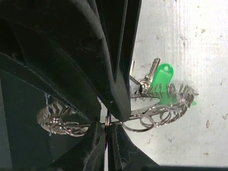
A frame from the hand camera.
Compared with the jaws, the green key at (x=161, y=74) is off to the right.
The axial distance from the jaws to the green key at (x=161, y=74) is 14.0 centimetres.
